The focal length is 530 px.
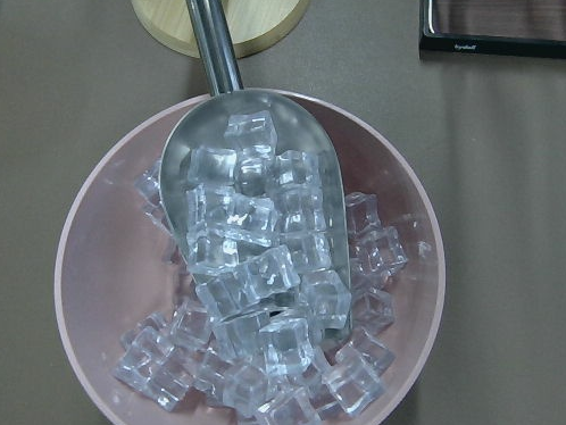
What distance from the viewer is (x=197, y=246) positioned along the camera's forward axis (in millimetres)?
282

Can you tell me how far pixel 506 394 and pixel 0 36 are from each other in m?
0.461

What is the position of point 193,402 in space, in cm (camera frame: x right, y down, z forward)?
(-5.0, 10.8, 29.8)

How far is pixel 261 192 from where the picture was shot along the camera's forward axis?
0.289 meters

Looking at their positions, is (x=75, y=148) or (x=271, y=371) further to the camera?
(x=75, y=148)

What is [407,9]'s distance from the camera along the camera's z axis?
0.420 m

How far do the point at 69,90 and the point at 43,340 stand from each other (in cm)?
18.9

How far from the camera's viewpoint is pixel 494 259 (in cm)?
35.9

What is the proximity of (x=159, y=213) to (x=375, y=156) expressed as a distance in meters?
0.133

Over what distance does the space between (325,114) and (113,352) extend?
177mm

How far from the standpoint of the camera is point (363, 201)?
12.61 inches

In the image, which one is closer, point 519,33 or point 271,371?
point 271,371

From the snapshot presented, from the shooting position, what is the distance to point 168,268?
34.6 cm

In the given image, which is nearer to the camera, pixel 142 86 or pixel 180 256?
pixel 180 256

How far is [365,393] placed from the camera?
26.5cm

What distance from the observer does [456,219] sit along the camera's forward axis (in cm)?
36.8

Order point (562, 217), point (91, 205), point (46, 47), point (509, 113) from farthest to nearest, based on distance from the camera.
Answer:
point (46, 47) > point (509, 113) > point (562, 217) > point (91, 205)

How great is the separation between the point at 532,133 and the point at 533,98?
2.9 cm

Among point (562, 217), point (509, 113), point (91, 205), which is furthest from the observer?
point (509, 113)

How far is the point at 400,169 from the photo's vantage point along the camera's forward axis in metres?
0.282

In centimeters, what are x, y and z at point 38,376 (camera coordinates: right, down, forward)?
(-16.2, 10.9, 35.2)

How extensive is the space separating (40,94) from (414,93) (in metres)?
0.287

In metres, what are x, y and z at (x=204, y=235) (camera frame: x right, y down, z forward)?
(-0.042, 0.012, 0.282)
